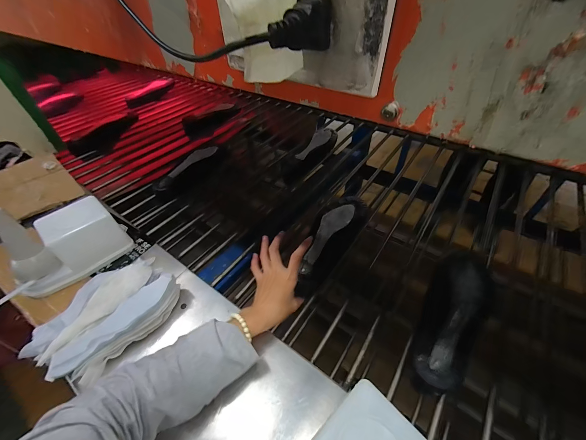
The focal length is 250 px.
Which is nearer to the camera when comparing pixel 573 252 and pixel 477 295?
pixel 477 295

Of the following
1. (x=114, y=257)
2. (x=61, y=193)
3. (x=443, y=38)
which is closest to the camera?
(x=443, y=38)

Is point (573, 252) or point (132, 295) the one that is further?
point (573, 252)

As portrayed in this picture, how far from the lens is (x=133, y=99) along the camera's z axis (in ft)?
4.488

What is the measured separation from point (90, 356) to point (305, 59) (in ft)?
1.660

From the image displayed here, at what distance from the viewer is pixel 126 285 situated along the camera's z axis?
1.507ft

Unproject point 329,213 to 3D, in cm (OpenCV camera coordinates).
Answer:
(8.6, -1.4, 60.1)

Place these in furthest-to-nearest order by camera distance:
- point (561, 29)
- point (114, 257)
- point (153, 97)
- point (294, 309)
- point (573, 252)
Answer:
point (153, 97) → point (573, 252) → point (114, 257) → point (294, 309) → point (561, 29)

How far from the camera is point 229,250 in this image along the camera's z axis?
784 millimetres

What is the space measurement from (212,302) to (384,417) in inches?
13.02

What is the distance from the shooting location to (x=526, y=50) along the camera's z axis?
10.8 centimetres

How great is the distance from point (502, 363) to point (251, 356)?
3.079ft

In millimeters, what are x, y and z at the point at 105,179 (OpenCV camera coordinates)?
(-649, -139, 877)

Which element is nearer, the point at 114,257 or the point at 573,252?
the point at 114,257

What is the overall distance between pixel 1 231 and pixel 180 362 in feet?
1.438

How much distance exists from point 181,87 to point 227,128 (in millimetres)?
541

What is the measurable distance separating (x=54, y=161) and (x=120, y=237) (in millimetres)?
412

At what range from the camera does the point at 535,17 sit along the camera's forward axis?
0.333 ft

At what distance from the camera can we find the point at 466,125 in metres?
0.137

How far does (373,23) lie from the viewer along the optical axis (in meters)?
0.127

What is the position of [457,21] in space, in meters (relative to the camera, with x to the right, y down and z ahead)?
(0.074, -0.090, 0.115)

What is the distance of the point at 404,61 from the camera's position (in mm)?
136

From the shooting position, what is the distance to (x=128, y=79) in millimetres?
1477
